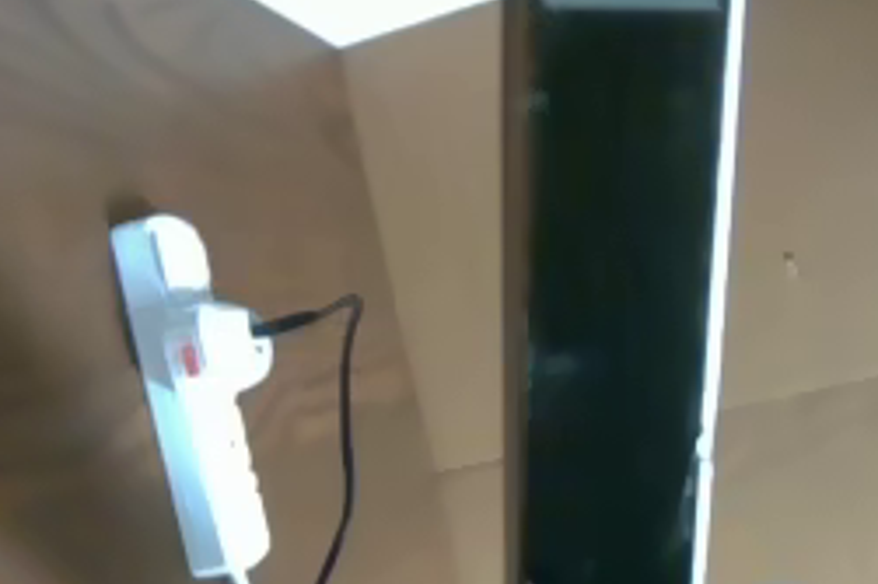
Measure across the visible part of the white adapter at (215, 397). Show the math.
Actual size ≈ 20.4 cm
Edges: (171, 219), (256, 562)
Apparent size = √((256 - 171)² + (562 - 219)²) = 353 px
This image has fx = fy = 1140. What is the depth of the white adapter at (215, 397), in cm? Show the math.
Distance from the camera = focal length × actual size / apparent size = 1140 × 20.4 / 353 = 65.9 cm
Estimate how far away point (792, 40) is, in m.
0.979
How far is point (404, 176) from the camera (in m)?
1.074
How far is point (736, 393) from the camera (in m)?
1.015
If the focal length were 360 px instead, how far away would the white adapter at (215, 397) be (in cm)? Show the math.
Distance from the camera = focal length × actual size / apparent size = 360 × 20.4 / 353 = 20.8 cm
